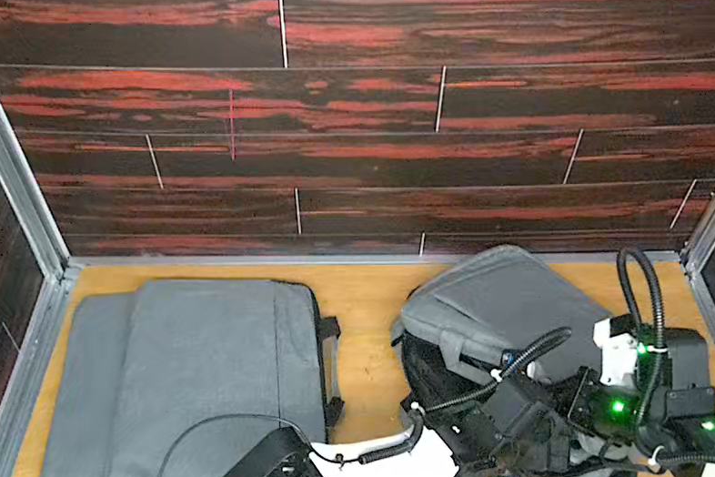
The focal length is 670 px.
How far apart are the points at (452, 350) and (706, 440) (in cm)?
39.7
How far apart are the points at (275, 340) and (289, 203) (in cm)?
25.9
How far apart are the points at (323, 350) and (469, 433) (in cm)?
36.0
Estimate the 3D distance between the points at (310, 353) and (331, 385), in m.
0.06
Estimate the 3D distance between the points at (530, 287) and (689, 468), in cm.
55.6
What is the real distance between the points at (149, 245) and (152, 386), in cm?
34.8
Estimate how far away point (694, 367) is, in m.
0.64
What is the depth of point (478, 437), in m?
0.74
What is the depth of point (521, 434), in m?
0.74
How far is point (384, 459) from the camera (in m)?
0.60
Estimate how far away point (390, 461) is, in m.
0.62
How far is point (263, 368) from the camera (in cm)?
99.7
